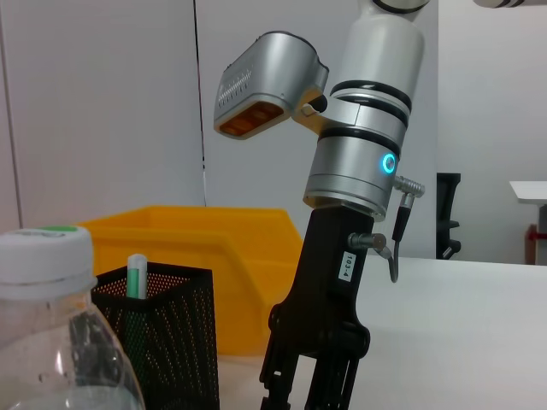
| the surface at (502,104) to the surface at (166,154) straight line | 203cm. |
| line length the surface at (494,338) to the surface at (178,319) | 32cm. |
| the surface at (166,154) z distance from camera | 83cm. |
